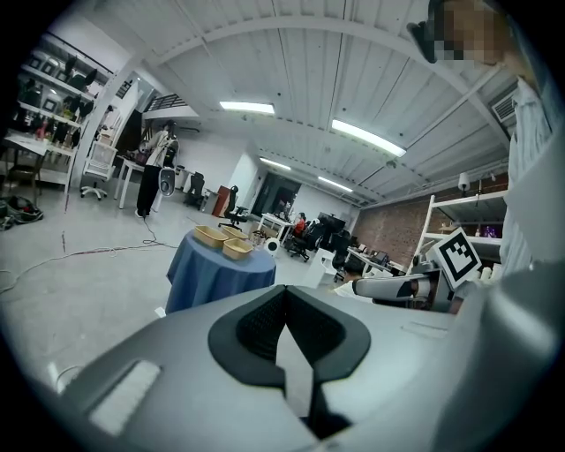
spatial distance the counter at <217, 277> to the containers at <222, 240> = 19 cm
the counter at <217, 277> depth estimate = 45 cm
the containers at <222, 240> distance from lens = 58 cm
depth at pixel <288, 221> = 385 cm
